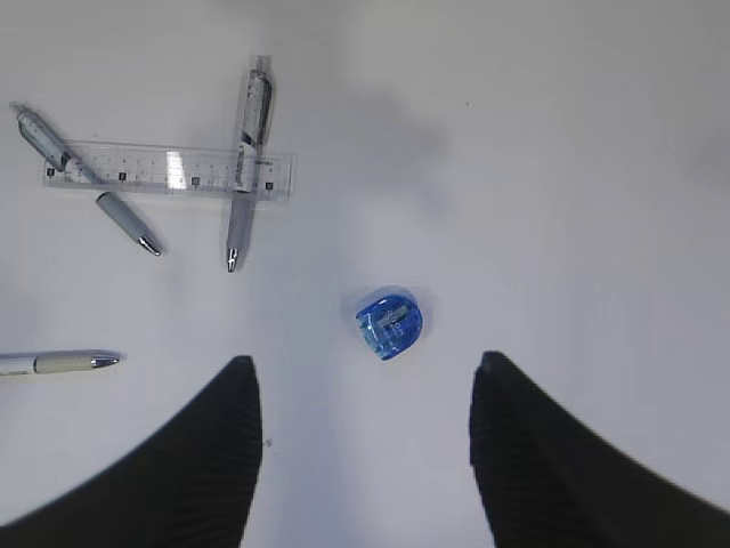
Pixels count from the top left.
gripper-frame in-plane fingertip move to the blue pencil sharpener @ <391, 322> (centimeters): 2.3 to the right and 11.9 down
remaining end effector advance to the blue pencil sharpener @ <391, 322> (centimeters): 21.1
